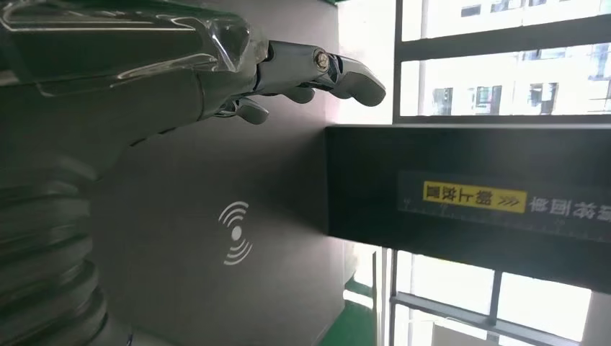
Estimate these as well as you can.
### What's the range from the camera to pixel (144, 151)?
approximately 19.3 centimetres

